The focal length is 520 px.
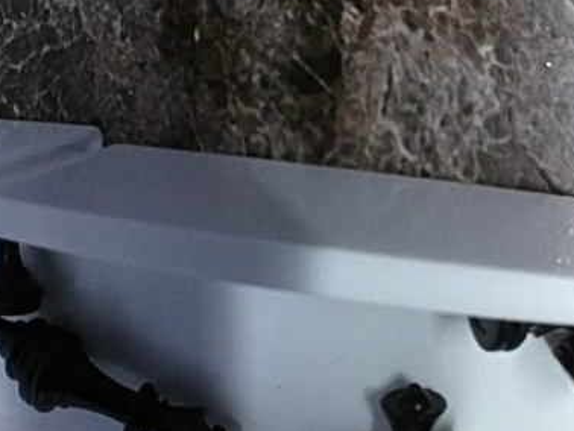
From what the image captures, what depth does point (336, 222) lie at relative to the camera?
0.199ft

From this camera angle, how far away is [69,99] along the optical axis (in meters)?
0.099

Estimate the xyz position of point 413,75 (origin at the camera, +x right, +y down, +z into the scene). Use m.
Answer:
(0.021, -0.024, 0.084)

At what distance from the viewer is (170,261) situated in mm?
55

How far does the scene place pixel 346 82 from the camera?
0.285ft

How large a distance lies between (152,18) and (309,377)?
7.5cm

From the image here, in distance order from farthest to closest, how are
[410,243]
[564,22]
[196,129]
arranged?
[196,129]
[564,22]
[410,243]

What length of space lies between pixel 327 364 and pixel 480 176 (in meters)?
0.046

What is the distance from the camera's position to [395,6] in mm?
81

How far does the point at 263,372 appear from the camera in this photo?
102 millimetres

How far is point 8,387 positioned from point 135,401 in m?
0.049

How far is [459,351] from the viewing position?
0.092 meters

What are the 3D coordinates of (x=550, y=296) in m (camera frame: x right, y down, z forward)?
(0.026, 0.008, 0.048)

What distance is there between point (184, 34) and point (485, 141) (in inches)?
2.25

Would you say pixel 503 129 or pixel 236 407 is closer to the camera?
pixel 503 129

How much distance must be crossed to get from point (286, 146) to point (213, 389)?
5.3 centimetres

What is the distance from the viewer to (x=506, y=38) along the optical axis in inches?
3.09

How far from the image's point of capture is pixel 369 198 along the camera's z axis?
7.2 cm

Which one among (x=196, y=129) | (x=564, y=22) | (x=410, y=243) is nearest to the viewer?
(x=410, y=243)

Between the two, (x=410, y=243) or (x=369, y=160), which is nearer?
(x=410, y=243)

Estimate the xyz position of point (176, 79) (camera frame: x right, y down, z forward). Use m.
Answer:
(-0.021, -0.025, 0.093)

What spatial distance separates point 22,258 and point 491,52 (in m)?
0.105

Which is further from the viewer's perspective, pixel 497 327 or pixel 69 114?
pixel 69 114
